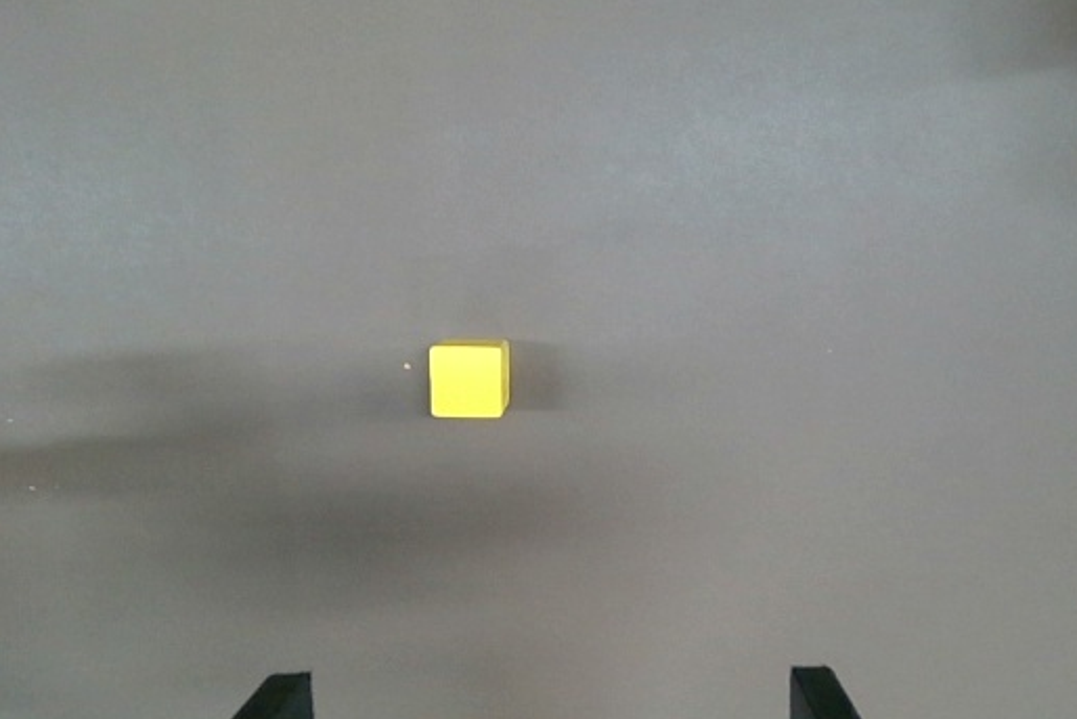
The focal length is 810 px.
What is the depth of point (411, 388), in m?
0.603
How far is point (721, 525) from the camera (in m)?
0.615
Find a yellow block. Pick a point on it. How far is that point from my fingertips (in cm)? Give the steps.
Where the fingertips would meet: pixel (553, 684), depth ~ 16.4 cm
Yellow block: pixel (470, 380), depth ~ 55.0 cm
Ahead = object depth - fingertip depth = 55.0 - 16.4 = 38.6 cm
Right of the fingertips ~ -8.1 cm
Down from the fingertips ~ -6.6 cm
Distance = sqrt(ahead**2 + right**2 + down**2) = sqrt(38.6**2 + (-8.1)**2 + (-6.6)**2) = 40.0 cm
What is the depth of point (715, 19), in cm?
54.8
